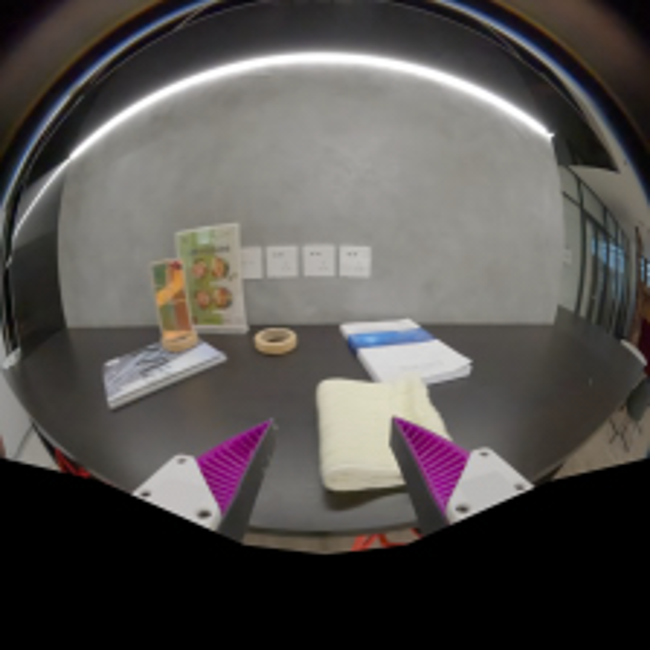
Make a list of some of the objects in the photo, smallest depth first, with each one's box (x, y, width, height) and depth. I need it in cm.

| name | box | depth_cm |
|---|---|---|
| cream folded towel | [316, 377, 134, 113] | 32.0 |
| gray magazine | [104, 342, 122, 67] | 42.1 |
| white paper stack | [342, 319, 131, 64] | 49.9 |
| tan tape roll | [162, 331, 38, 23] | 55.3 |
| tan tape roll | [255, 328, 44, 26] | 63.1 |
| white wall socket | [241, 247, 23, 32] | 68.4 |
| white wall socket | [267, 247, 32, 32] | 69.3 |
| white wall socket | [302, 244, 35, 32] | 69.3 |
| white wall socket | [340, 247, 31, 32] | 69.6 |

